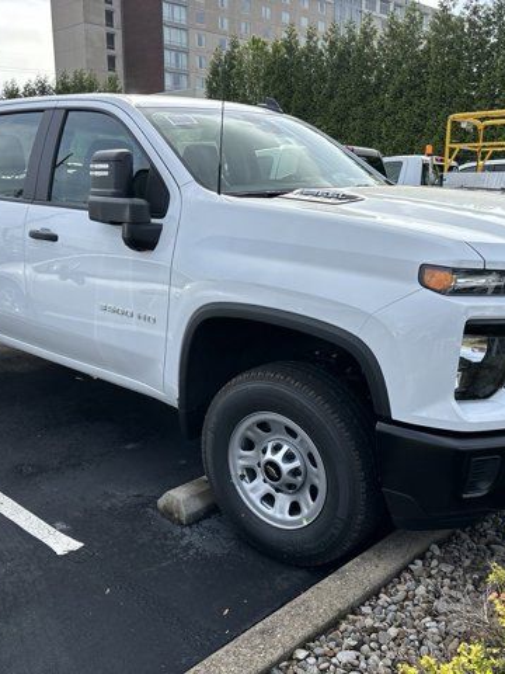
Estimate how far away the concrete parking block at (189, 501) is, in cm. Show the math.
Endpoints: (159, 511), (211, 489)
Actual span ≈ 28.0 cm
Span in the image = sqrt((211 - 159)^2 + (511 - 489)^2) = 56 px
Focal length ≈ 690 px
Distance = focal length * actual span / span in the image = 690 * 28.0 / 56 = 345.0 cm
